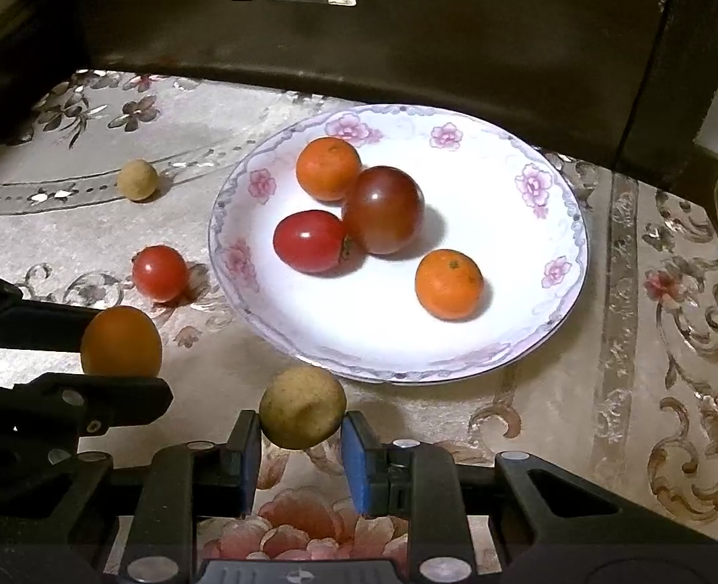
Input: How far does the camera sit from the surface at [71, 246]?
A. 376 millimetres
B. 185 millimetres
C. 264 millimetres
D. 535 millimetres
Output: C
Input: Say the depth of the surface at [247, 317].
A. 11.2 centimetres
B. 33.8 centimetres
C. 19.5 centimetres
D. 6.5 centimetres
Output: C
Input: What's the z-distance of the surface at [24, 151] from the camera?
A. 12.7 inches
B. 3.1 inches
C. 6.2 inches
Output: A
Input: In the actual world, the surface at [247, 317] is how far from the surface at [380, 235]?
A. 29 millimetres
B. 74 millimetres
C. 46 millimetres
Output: B
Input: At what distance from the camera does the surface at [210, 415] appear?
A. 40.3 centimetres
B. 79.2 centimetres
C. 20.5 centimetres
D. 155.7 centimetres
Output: C
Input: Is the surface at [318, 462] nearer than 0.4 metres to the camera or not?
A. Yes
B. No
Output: A
